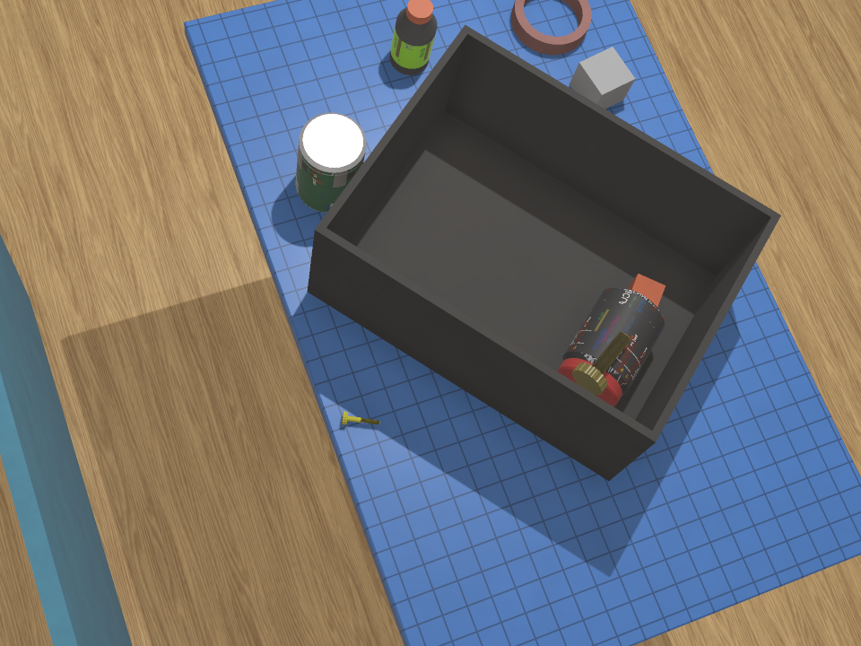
Q1. Depth estimate for the bolt at column 357, row 419, please. Use meters. Answer in JSON.
A1. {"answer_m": 1.35}

Q2. What is the depth value of the can at column 327, row 158 (meters)? Answer in JSON.
A2. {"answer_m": 1.34}

Q3. Judging from the image, how far is the bottle at column 413, row 38 from the jar at column 604, row 330 (meters)? Answer in JSON.
A3. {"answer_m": 0.41}

Q4. How far is the jar at column 604, row 330 from where the picture was taken (meters)? Answer in JSON.
A4. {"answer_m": 1.35}

